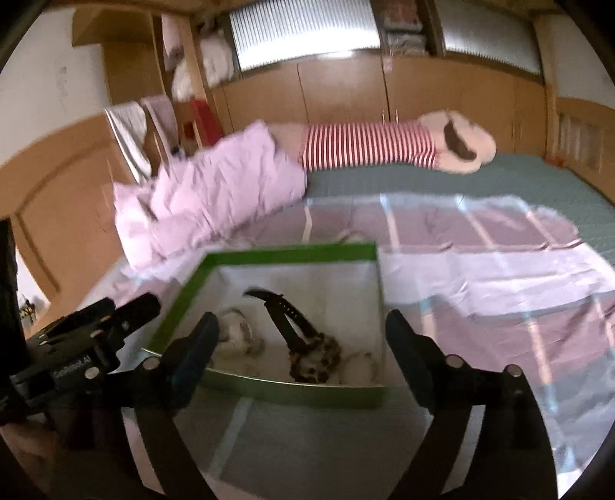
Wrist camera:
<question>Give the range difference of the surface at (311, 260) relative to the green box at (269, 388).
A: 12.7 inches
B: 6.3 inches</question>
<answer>B</answer>
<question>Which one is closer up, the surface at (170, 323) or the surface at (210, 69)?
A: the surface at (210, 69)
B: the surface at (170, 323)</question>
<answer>B</answer>
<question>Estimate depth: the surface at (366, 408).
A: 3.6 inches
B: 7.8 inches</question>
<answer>B</answer>
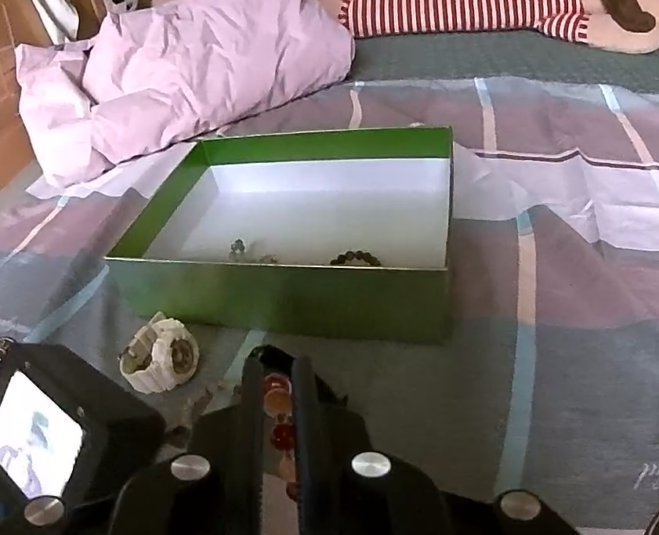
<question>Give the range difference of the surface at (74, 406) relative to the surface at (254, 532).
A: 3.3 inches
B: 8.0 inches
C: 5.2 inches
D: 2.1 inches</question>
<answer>A</answer>
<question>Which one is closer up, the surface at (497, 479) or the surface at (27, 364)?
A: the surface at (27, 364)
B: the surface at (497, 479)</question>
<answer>A</answer>
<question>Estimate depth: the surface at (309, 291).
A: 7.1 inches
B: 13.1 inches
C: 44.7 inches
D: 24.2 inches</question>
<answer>B</answer>
